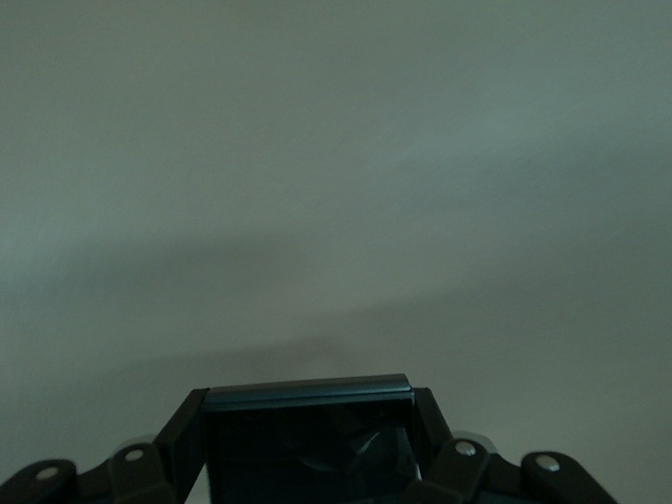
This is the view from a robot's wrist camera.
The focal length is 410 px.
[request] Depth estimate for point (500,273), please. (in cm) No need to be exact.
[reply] Point (500,273) sits about 24 cm away.
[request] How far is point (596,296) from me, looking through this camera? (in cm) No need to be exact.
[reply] Approximately 25 cm.
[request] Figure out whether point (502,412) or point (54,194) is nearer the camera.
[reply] Point (54,194), it seems.
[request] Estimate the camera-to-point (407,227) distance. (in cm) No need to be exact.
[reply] It's 23 cm away.
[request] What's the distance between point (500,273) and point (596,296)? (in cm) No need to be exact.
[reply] Straight line: 7 cm.
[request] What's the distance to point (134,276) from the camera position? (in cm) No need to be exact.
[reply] That's 22 cm.
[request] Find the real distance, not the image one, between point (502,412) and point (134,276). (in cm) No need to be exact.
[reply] 23 cm or so.
